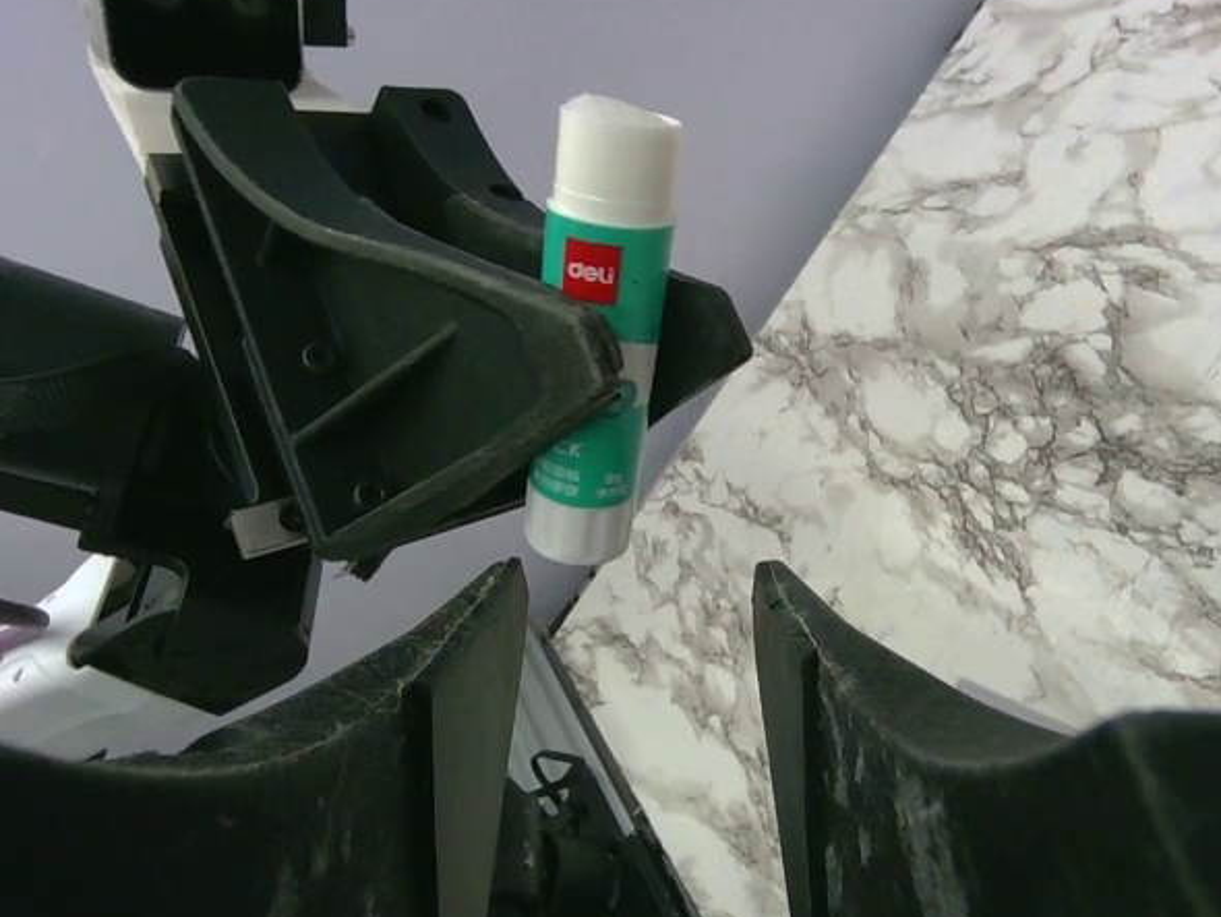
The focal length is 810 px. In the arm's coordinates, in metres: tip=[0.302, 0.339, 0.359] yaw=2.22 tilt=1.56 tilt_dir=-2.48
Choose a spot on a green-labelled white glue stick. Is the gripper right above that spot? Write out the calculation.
Green-labelled white glue stick: at (617, 150)
Where the gripper would land: (636, 578)
Gap right in the picture ≈ 0.048 m (measured parallel to the ground, though from here the point appears left of the landing spot)
Gap up in the picture ≈ 0.025 m
Picture right, in the arm's axes = (cos(yaw), sin(yaw)) = (cos(2.22), sin(2.22)) = (-0.605, 0.797)
Picture up, in the arm's axes = (-sin(yaw), cos(yaw)) = (-0.797, -0.605)
Move = gap right * picture right + gap up * picture up = 0.048 * (-0.605, 0.797) + 0.025 * (-0.797, -0.605) = (-0.049, 0.023) m
Target = tip + move = (0.302, 0.339) + (-0.049, 0.023) = (0.253, 0.362) m
Distance to move = sqrt((-0.049)^2 + 0.023^2) = 0.054 m
Lined up (within 0.02 m)? 0.054 >= 0.02, so no
